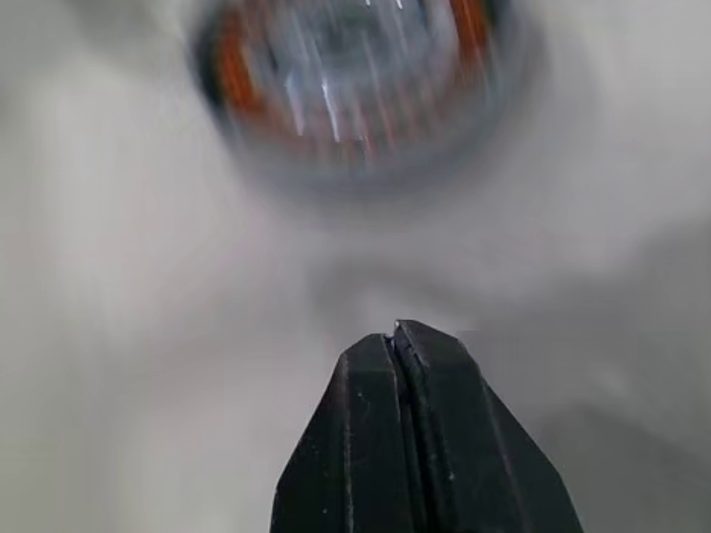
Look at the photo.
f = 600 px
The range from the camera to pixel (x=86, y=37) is 226 mm.
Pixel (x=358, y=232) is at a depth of 155 mm.
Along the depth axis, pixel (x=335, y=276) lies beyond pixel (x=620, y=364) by 28 mm.
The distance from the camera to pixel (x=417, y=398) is 72 mm.
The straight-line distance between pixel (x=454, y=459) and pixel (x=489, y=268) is 84 mm.
